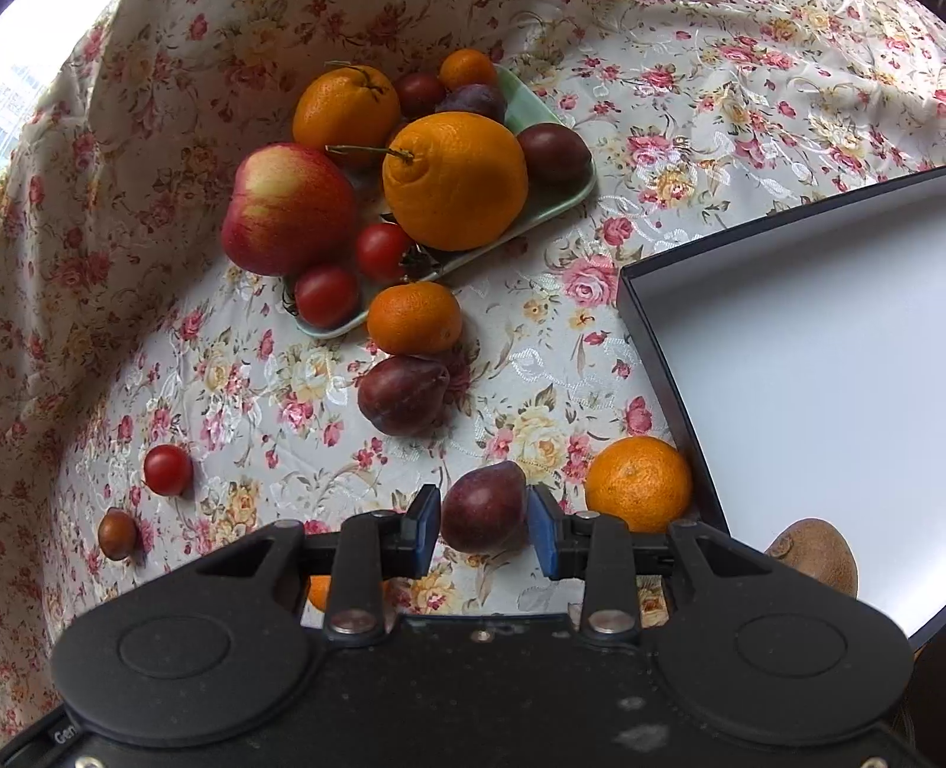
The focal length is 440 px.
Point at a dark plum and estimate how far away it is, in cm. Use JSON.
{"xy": [483, 506], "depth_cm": 15.9}
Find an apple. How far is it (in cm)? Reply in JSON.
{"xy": [287, 208], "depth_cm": 17.5}
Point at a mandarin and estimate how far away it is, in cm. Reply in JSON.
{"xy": [639, 484], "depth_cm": 14.5}
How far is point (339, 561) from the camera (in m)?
0.071
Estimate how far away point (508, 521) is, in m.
0.161
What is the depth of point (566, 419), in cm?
18.8
